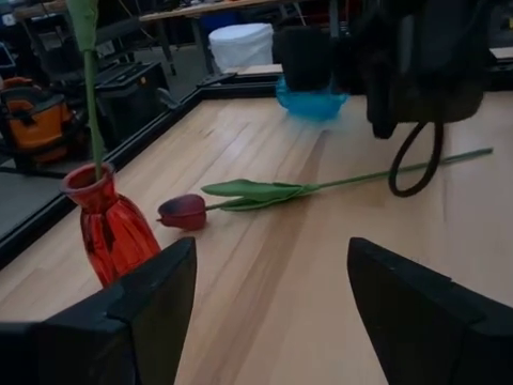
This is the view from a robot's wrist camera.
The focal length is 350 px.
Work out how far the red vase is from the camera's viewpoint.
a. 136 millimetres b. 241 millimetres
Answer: b
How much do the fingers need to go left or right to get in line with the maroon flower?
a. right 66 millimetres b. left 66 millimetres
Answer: b
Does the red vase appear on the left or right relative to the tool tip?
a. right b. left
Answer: b
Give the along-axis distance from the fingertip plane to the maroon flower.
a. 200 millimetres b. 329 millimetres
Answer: a
